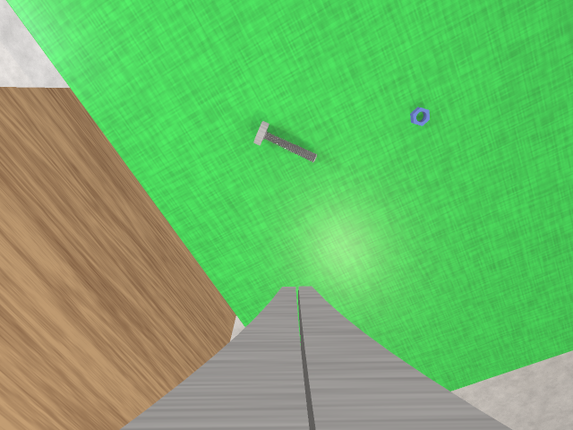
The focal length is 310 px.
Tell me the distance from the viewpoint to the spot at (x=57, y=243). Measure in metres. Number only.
0.617
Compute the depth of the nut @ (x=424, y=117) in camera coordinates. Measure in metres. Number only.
0.378
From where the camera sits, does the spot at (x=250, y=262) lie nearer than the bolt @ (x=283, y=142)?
No.
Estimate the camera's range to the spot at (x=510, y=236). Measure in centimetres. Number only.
44.3
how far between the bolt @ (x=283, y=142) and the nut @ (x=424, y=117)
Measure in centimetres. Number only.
17.6
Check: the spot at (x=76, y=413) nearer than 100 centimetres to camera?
Yes.
